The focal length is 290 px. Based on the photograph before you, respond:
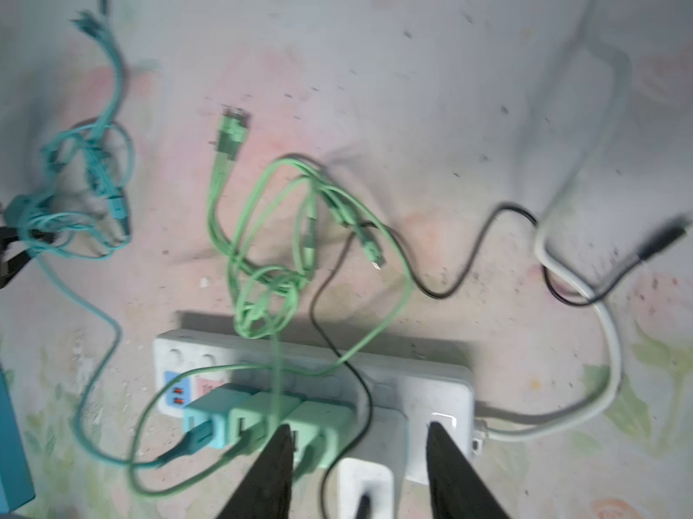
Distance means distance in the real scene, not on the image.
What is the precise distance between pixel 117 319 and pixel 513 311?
1.425ft

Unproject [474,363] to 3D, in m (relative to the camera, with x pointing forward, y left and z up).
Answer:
(0.217, -0.098, -0.075)

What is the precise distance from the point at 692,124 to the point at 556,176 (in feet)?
0.232

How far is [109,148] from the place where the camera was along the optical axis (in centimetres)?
35.5

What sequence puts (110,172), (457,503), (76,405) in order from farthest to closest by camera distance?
(76,405), (110,172), (457,503)

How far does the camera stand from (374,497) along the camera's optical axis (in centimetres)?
15.9

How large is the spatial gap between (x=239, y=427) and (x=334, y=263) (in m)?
0.136

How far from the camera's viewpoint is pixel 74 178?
1.252ft

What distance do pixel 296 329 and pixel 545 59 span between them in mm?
268

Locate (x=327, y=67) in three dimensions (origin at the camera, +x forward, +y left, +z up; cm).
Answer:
(25.1, 1.5, 14.9)

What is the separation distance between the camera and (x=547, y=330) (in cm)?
19.9

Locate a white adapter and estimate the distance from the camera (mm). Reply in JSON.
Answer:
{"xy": [366, 476], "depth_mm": 160}

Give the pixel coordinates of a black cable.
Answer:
(474, 250)

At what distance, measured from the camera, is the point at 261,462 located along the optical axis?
75 millimetres

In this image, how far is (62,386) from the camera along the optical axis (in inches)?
16.45

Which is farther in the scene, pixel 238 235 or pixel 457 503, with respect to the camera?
pixel 238 235

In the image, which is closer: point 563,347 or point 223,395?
point 563,347

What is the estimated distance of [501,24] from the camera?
203 mm

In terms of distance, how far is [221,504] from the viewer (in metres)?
0.318
